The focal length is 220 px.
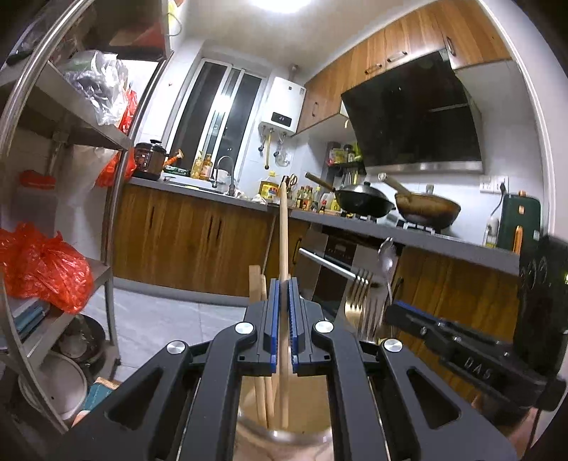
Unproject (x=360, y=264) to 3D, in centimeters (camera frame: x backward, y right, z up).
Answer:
(-73.4, 27.7, -11.5)

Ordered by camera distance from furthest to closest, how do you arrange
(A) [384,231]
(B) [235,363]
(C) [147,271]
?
(C) [147,271], (A) [384,231], (B) [235,363]

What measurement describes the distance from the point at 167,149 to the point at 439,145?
7.087 ft

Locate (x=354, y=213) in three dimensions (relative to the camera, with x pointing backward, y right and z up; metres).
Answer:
(-1.174, 0.404, 0.104)

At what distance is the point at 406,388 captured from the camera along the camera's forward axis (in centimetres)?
4.6

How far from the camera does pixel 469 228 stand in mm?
768

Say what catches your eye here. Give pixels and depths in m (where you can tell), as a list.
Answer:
- black hood [411, 113]: 0.912 m
- wooden chopstick [283, 227]

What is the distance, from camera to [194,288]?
1.420 metres

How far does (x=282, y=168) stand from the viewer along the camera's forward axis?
2.071 m

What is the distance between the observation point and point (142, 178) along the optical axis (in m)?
1.158

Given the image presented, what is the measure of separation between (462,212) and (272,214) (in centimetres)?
122.1

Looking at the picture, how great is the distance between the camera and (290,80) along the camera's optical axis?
1.911 meters

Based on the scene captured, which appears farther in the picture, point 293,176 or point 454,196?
point 293,176

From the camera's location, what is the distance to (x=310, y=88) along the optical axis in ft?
5.957

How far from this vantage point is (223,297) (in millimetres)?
1515

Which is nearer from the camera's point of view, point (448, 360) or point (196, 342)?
point (448, 360)

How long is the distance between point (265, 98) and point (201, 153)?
843 mm

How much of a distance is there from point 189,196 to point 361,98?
50.95 inches
